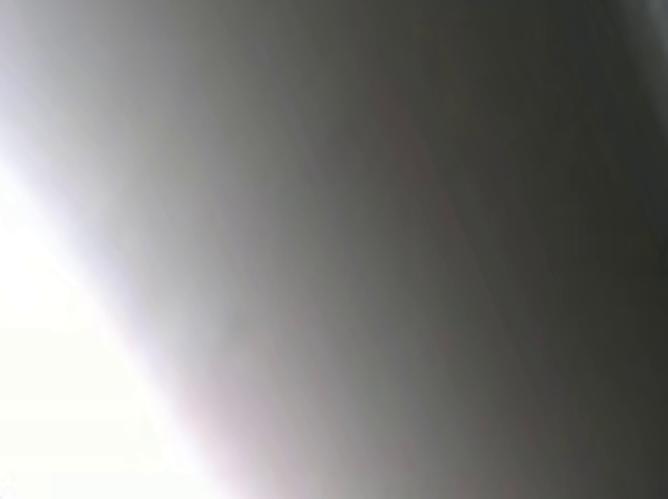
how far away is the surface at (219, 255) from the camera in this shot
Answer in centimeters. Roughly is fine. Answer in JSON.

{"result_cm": 7}

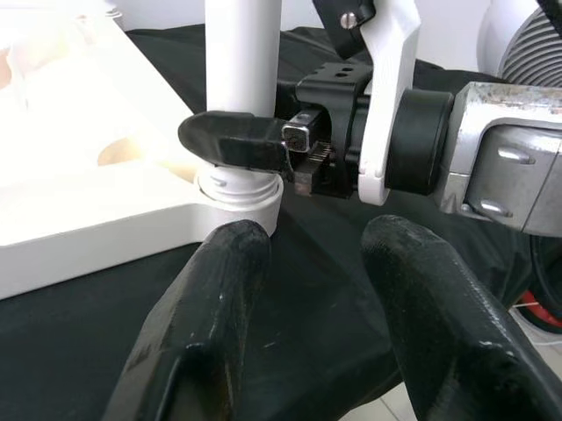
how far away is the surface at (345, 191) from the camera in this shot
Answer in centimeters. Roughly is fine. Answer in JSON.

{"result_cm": 16}

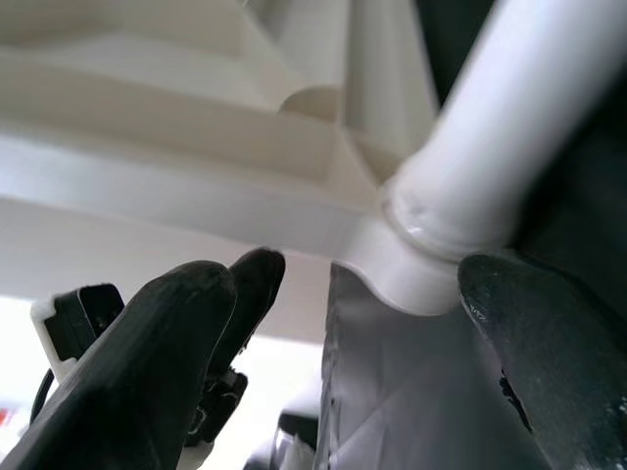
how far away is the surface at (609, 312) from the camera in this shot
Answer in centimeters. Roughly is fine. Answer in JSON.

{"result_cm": 7}

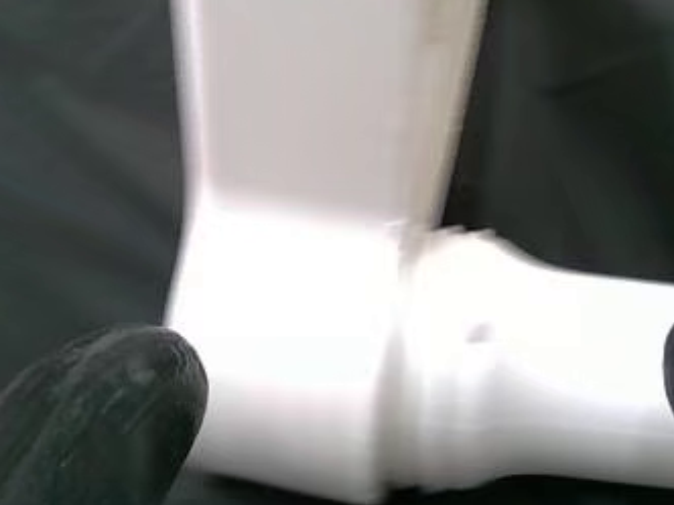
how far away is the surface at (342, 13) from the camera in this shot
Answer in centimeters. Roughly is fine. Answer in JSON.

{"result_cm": 11}

